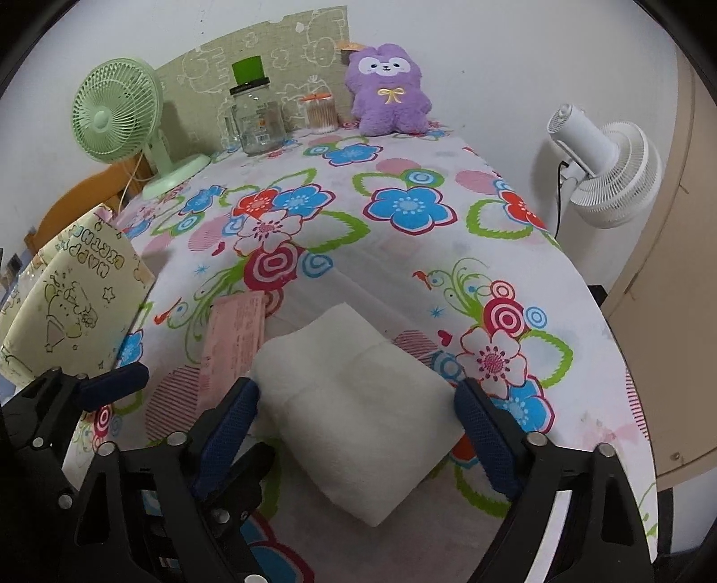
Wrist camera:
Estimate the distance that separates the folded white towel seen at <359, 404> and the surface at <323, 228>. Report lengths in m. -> 0.157
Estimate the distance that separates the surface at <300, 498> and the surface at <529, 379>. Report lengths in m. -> 0.126
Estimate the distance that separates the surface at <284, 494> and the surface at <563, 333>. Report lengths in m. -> 0.174
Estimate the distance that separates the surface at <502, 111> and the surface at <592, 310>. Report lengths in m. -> 0.570
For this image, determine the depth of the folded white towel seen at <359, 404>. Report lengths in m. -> 0.107
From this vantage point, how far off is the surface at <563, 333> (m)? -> 0.132
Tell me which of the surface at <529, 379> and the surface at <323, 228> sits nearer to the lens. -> surface at <529, 379>
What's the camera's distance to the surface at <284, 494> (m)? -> 0.100
